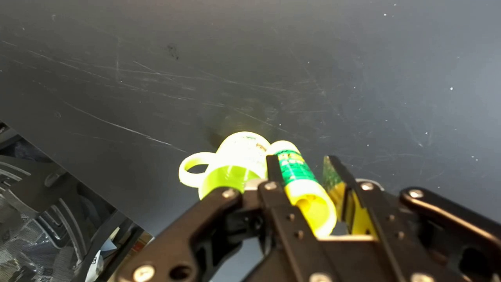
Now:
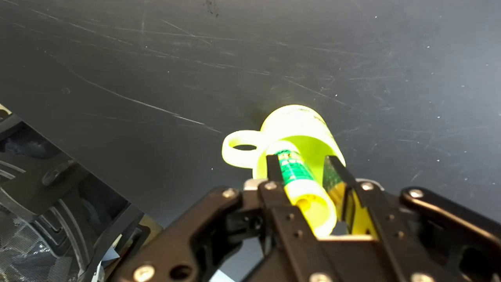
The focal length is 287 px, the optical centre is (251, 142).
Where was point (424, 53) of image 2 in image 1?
[352, 92]
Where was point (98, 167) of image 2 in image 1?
[86, 177]
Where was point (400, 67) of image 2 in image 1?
[332, 103]
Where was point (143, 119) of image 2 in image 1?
[121, 139]
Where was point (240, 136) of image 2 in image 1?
[197, 158]
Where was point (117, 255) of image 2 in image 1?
[114, 246]
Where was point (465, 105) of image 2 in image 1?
[390, 135]
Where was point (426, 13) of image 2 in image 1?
[350, 60]
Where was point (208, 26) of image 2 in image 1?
[170, 66]
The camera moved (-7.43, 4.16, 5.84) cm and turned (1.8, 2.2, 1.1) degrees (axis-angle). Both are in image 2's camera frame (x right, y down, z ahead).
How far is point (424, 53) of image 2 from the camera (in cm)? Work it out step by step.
Same point in image 1: (352, 92)
Lens distortion: small
Without the rotation = (352, 92) rotated by (-1.8, -2.2, -1.1) degrees = (338, 100)
Disparity in x = 338 - 424 = -86 px
Pixels from centre = 338 - 251 = 87 px
Depth = (focal length · move right - pixels from centre · move ahead) / disparity = (287 · (-7.43) - 87 · 5.84) / (-86) = (-2132.41 - 508.08) / (-86) = -2640.49 / (-86) = 30.7 cm
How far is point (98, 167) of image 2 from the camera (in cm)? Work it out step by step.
Same point in image 1: (86, 177)
Lens distortion: small
Without the rotation = (86, 177) rotated by (-1.8, -2.2, -1.1) degrees = (71, 190)
Disparity in x = 71 - 98 = -27 px
Pixels from centre = 71 - 251 = -180 px
Depth = (focal length · move right - pixels from centre · move ahead) / disparity = (287 · (-7.43) - (-180) · 5.84) / (-27) = (-2132.41 - (-1051.2)) / (-27) = -1081.21 / (-27) = 40.0 cm
